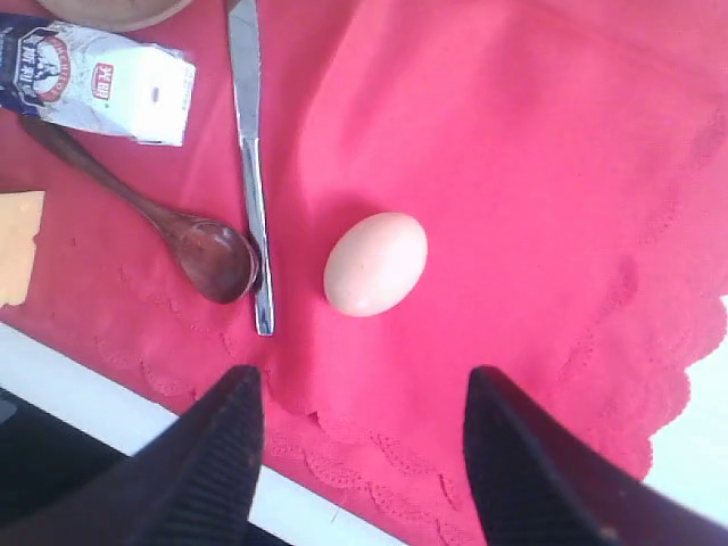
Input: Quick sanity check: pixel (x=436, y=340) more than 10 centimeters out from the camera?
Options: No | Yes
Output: Yes
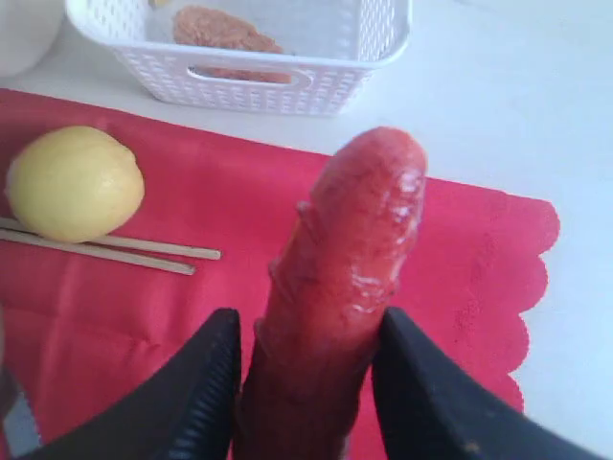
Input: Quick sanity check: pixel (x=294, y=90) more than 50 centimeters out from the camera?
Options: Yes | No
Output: No
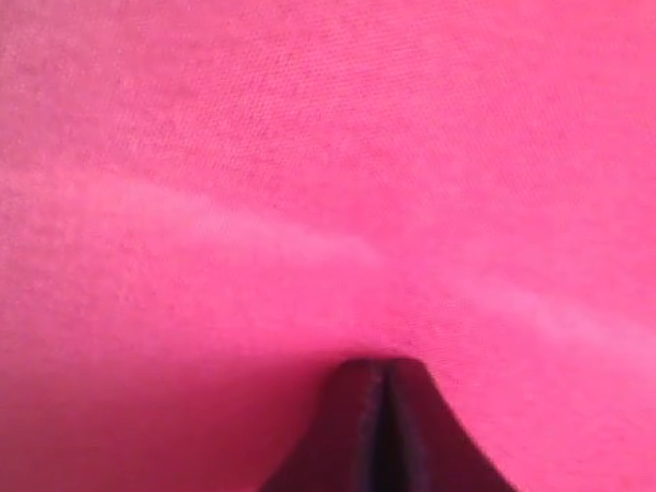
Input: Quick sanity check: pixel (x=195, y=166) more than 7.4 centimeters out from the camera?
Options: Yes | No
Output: Yes
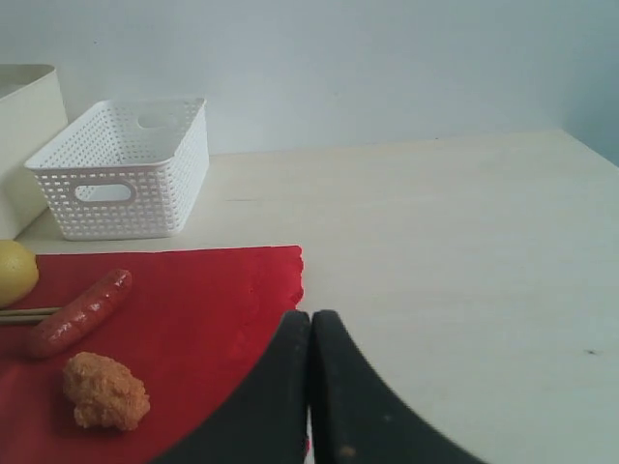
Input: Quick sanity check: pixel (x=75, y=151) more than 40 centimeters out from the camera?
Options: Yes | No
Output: Yes
